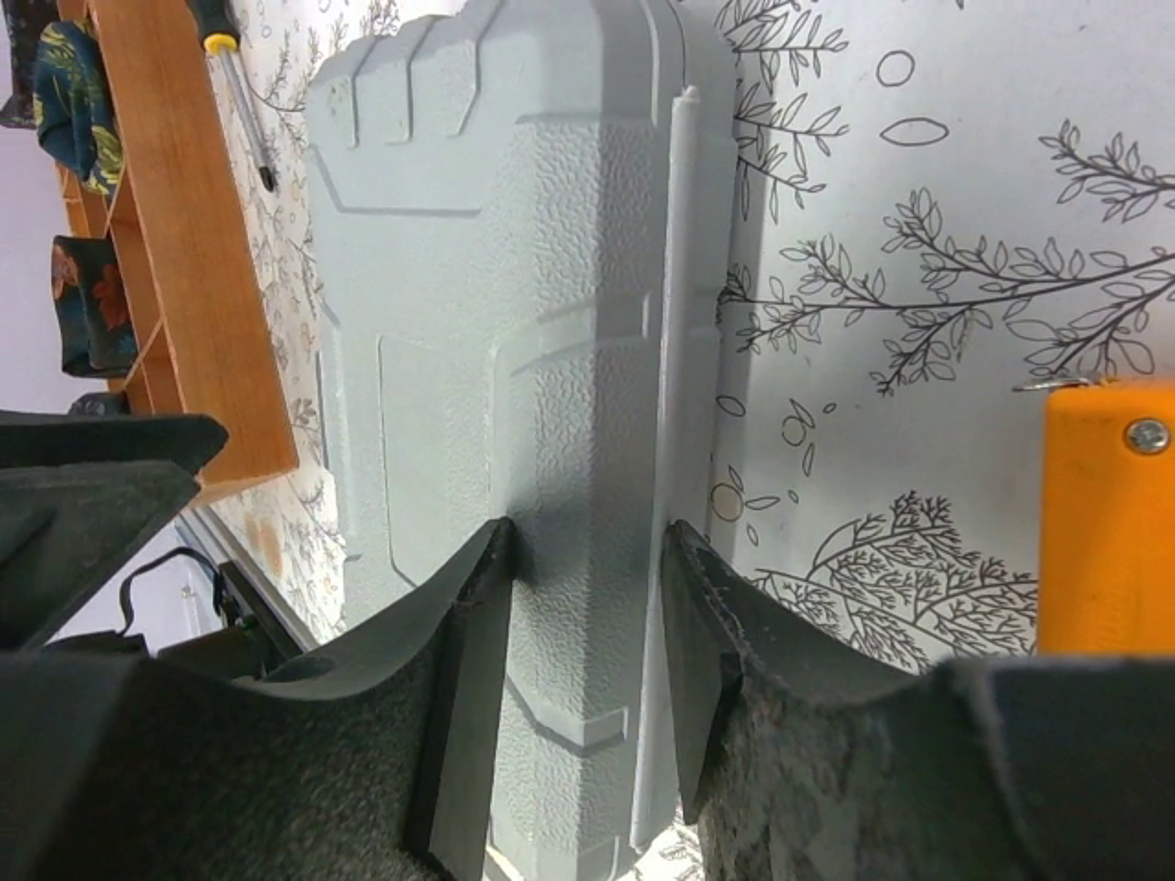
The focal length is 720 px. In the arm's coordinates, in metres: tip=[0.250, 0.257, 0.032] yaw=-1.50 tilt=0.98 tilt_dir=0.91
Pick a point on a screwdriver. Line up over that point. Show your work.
Screwdriver: at (217, 32)
Where the gripper would land: (590, 538)
Offset right in the image ≈ -0.296 m
Offset up in the image ≈ 0.155 m
Image right, in the arm's axes = (cos(yaw), sin(yaw)) = (cos(-1.50), sin(-1.50)) = (0.071, -0.997)
Image up, in the arm's axes = (-sin(yaw), cos(yaw)) = (0.997, 0.071)
Move = offset right · image right + offset up · image up = -0.296 · (0.071, -0.997) + 0.155 · (0.997, 0.071) = (0.134, 0.306) m
Target = tip + move = (0.250, 0.257) + (0.134, 0.306) = (0.384, 0.563) m
Distance to move = √(0.134² + 0.306²) = 0.334 m
Lined up already (within 0.02 m)? 0.334 ≥ 0.02, so no
